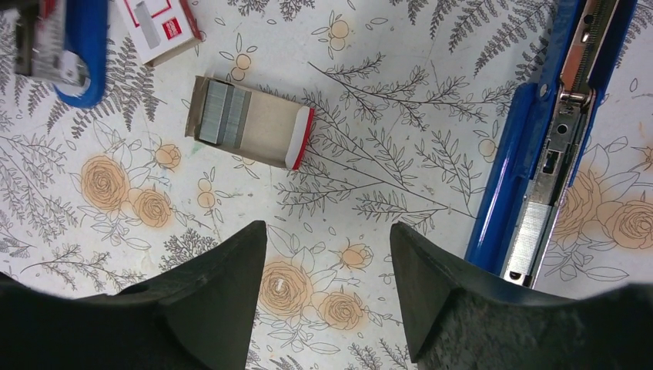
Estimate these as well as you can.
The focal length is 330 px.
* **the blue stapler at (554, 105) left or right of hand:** right
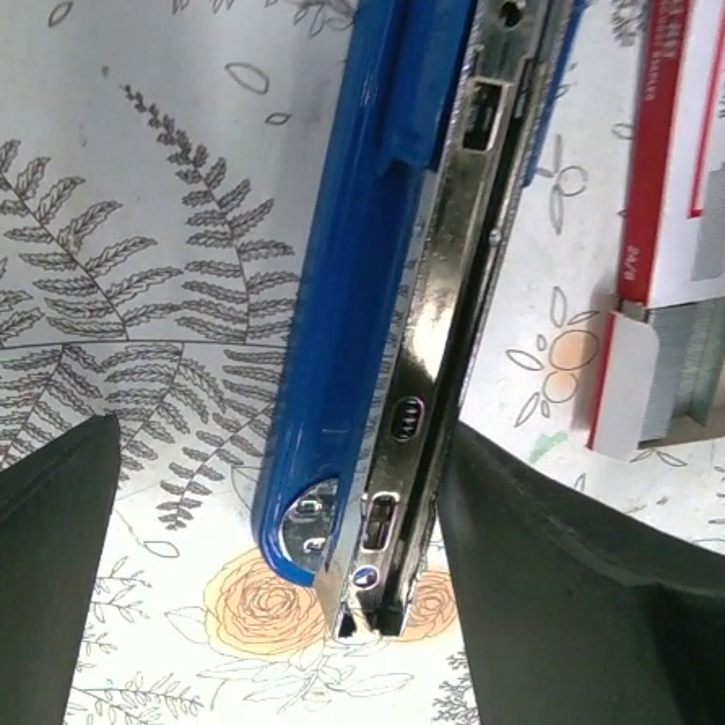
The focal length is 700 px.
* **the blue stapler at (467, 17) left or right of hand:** right
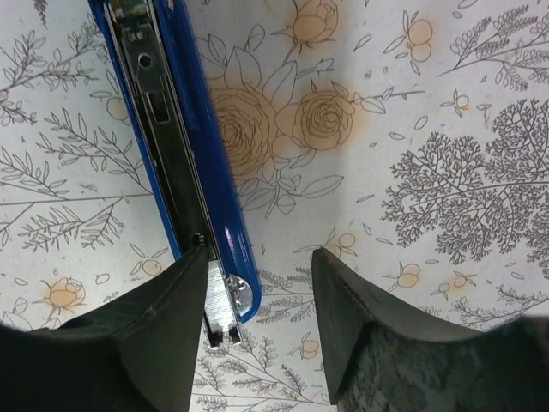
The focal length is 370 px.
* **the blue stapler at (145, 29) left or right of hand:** left
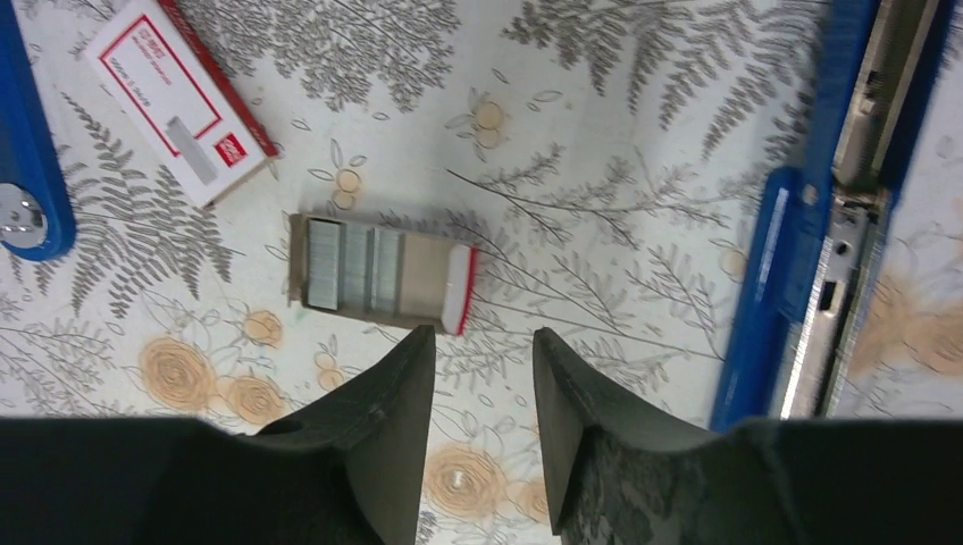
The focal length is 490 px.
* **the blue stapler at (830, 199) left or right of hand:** right
